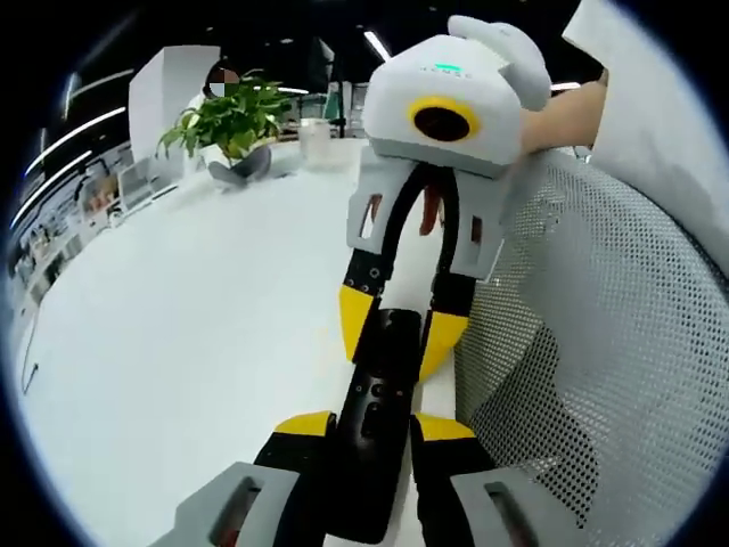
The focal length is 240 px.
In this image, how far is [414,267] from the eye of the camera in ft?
0.800

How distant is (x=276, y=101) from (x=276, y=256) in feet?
1.735

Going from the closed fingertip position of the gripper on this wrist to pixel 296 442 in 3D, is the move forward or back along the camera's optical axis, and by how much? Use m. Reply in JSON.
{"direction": "back", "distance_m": 0.049}

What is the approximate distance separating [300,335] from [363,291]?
0.225 ft

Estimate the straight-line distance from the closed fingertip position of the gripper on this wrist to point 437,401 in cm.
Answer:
4.6

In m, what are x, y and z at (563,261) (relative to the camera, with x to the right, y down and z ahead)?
(0.137, -0.025, 0.138)

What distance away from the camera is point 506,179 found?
11.0 cm

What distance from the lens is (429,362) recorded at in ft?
0.474

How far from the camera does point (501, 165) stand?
94 millimetres

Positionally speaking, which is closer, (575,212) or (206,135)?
(575,212)

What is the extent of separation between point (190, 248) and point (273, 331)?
9.21 inches

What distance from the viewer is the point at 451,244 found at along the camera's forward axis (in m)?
0.132

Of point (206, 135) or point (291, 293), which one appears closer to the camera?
point (291, 293)

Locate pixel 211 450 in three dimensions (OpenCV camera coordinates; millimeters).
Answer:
(-104, 97, 100)

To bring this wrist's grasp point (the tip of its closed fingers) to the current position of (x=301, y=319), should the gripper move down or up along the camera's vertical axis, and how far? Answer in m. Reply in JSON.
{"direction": "up", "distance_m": 0.031}

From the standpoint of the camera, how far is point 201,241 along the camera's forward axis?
0.285m

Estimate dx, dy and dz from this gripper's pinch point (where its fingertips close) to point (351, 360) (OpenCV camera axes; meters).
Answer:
(-0.015, -0.008, 0.029)

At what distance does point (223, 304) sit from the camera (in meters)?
0.194

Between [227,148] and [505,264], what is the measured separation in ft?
2.200

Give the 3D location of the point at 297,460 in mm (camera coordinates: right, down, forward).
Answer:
(-27, 57, 65)

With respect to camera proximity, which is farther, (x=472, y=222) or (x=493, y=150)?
(x=472, y=222)

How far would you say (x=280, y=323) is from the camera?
7.24 inches

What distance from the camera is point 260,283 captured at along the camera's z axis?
0.218 meters

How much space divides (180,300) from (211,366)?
0.108 m

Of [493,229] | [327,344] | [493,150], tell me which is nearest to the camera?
[493,150]

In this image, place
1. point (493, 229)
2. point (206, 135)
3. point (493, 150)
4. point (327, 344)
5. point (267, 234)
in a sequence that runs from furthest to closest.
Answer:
point (206, 135)
point (267, 234)
point (327, 344)
point (493, 229)
point (493, 150)

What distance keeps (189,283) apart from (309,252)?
0.151m
